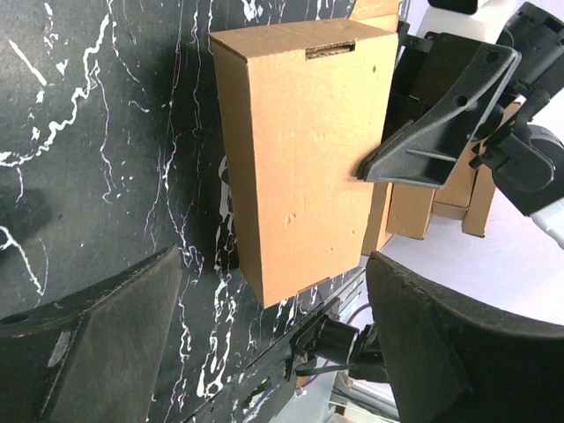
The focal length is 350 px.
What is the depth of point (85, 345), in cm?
7.5
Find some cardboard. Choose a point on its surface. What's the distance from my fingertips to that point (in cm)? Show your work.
Where the fingertips would meet: pixel (271, 257), depth ≈ 14.9 cm
Cardboard: pixel (304, 85), depth ≈ 17.4 cm
Forward = object depth - fingertip depth = 17.4 - 14.9 = 2.5 cm
Right of the fingertips ≈ 1.6 cm
Down from the fingertips ≈ -8.3 cm
Distance = √(forward² + right² + down²) = √(2.5² + 1.6² + (-8.3)²) = 8.8 cm
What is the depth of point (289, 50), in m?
0.161
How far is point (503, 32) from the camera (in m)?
0.278
